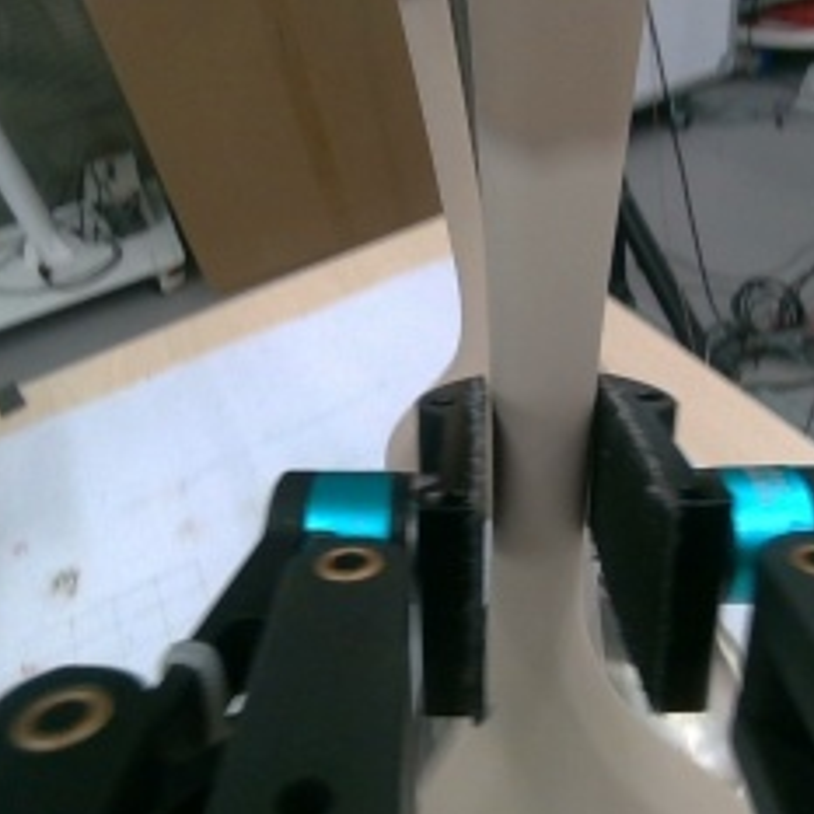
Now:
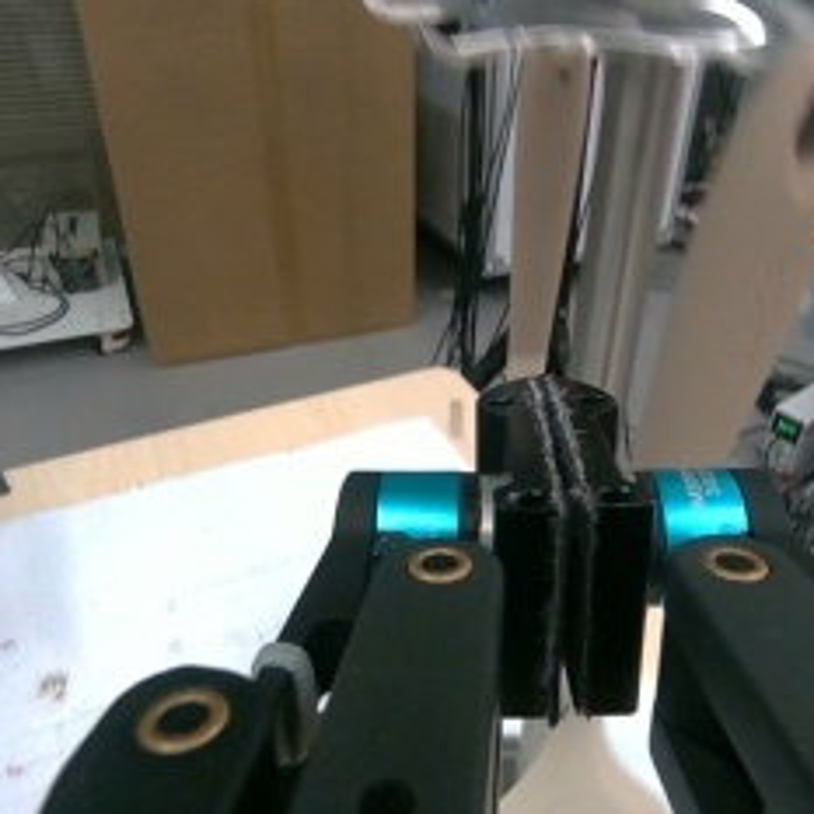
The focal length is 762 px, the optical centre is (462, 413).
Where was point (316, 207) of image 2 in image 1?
[340, 99]
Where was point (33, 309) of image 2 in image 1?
[88, 259]
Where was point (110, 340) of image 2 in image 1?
[166, 278]
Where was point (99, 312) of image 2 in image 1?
[151, 251]
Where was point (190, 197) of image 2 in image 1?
[210, 112]
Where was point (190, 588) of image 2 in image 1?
[202, 467]
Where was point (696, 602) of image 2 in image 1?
on the gripper
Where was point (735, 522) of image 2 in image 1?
on the gripper
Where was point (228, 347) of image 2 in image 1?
[281, 265]
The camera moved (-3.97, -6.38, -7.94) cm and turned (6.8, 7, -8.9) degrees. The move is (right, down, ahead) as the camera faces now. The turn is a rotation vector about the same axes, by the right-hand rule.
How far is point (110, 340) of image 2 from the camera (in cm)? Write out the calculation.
Match in image 1: (166, 278)
Lens distortion: small
Without the rotation = (166, 278) rotated by (-6.8, -7, 8.9) degrees = (79, 312)
Parallax in x = 79 − 110 = -31 px
Pixels from centre = 79 − 462 = -383 px
Depth = (focal length × move right − pixels from centre × move ahead) / parallax = (762 × (-3.97) − (-383) × (-7.94)) / (-31) = (-3025.14 − 3041.02) / (-31) = -6066.16 / (-31) = 195.7 cm
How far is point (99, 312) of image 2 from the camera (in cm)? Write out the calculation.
Match in image 1: (151, 251)
Lens distortion: small
Without the rotation = (151, 251) rotated by (-6.8, -7, 8.9) degrees = (69, 282)
Parallax in x = 69 − 99 = -30 px
Pixels from centre = 69 − 462 = -393 px
Depth = (focal length × move right − pixels from centre × move ahead) / parallax = (762 × (-3.97) − (-393) × (-7.94)) / (-30) = (-3025.14 − 3120.42) / (-30) = -6145.56 / (-30) = 204.9 cm
